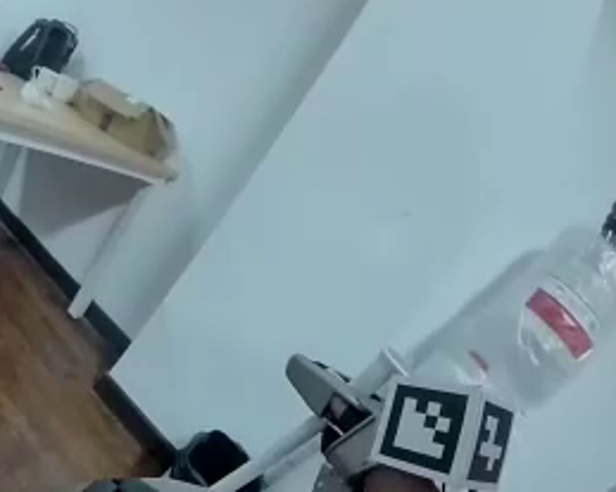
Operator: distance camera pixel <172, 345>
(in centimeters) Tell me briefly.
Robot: 100 centimetres.
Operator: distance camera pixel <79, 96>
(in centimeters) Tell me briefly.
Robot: 111 centimetres.
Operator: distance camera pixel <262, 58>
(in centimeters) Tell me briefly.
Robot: 123 centimetres.
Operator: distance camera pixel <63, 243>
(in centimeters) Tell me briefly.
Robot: 134 centimetres.
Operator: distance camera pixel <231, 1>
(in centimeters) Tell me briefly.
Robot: 125 centimetres.
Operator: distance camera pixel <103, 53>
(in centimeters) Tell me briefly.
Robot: 133 centimetres.
